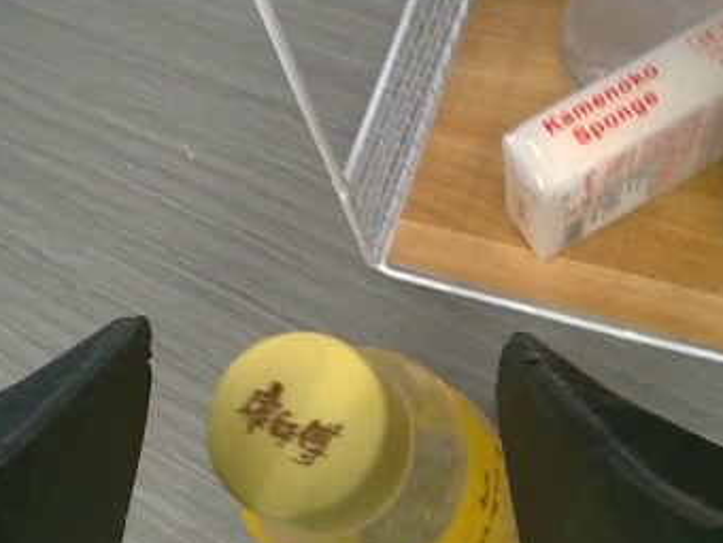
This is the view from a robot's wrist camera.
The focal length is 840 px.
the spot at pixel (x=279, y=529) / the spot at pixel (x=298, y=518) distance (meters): 0.02
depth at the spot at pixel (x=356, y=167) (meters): 0.29
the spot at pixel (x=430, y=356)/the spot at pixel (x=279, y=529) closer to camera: spot at pixel (x=279, y=529)
